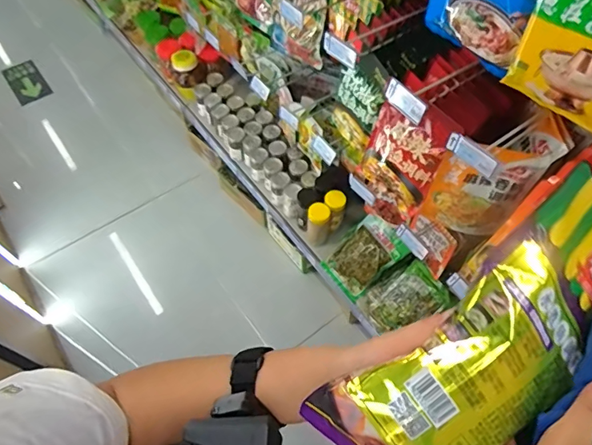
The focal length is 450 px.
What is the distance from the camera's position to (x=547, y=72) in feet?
2.100

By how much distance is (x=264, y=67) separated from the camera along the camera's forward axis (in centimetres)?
155.2

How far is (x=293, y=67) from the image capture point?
1.436 metres

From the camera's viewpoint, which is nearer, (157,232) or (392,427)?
(392,427)

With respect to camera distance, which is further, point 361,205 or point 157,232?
point 157,232

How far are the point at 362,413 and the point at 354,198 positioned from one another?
1256 mm

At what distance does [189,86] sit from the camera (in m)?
1.882

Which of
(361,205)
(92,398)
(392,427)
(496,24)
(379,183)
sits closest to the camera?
(392,427)

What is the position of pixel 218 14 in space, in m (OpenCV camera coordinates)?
(-0.287, -0.779, 1.694)

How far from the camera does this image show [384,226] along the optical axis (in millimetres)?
1368

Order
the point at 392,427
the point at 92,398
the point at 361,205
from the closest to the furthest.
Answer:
the point at 392,427 → the point at 92,398 → the point at 361,205

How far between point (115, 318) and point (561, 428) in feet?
5.356

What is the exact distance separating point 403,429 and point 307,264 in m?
1.323

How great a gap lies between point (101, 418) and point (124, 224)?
1.570m

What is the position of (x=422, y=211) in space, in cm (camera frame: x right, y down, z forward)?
(28.9, -2.6, 101.1)

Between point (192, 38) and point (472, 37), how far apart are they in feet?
5.159

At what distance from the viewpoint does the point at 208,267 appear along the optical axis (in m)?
1.829

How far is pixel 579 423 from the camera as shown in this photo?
0.966ft

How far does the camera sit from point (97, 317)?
166.6 cm

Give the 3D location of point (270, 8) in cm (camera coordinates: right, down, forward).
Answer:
(-7.3, -63.2, 133.3)

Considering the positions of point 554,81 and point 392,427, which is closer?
point 392,427

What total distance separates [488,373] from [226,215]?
5.122 ft

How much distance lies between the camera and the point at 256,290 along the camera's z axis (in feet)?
5.827
